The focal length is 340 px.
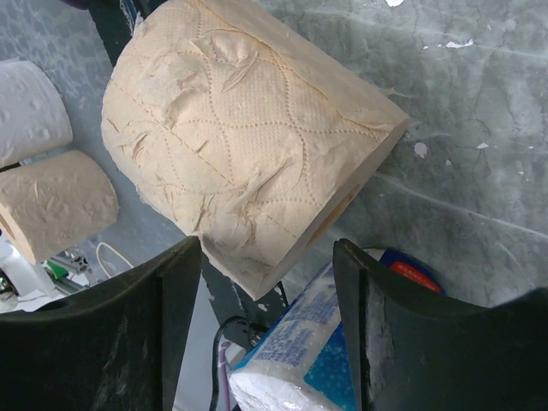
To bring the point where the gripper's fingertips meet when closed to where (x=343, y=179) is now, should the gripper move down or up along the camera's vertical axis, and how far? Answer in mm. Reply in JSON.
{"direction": "up", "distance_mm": 25}

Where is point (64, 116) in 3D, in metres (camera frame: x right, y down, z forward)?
(-0.256, -0.103, 0.396)

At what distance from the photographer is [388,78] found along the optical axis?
6.77 inches

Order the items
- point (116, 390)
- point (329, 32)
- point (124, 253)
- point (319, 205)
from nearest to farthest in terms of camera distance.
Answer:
point (116, 390) < point (319, 205) < point (329, 32) < point (124, 253)

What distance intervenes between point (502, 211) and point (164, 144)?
16.5 centimetres

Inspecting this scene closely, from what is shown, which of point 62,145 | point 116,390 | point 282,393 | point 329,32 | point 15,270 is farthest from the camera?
point 15,270

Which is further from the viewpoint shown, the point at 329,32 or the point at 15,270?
the point at 15,270

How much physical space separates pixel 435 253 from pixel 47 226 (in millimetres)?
390

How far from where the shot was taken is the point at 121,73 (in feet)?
0.46

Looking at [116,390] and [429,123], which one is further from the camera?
[429,123]

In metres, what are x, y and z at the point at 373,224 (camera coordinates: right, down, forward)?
(0.061, 0.014, 0.219)

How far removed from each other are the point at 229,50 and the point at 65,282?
0.88m

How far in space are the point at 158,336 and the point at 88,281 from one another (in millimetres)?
742

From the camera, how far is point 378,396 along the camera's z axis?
9.1 centimetres

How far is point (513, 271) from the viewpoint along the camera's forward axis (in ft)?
0.59

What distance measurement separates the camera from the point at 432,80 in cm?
16.1

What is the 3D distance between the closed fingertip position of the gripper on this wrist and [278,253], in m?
0.02

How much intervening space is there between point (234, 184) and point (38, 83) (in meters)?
0.38

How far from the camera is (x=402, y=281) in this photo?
0.312 feet

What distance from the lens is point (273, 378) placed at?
0.16 m

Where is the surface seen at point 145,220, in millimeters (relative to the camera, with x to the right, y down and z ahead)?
(-165, 21, 410)

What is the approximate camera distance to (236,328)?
15.42 inches

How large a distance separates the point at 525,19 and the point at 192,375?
2.090ft

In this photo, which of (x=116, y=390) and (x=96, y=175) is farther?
(x=96, y=175)

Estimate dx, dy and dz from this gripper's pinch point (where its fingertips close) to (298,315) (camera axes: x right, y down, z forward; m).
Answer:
(0.013, 0.047, 0.041)

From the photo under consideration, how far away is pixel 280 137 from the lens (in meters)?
0.12

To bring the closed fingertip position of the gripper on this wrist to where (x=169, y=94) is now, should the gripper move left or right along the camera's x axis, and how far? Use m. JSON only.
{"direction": "left", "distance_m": 0.040}
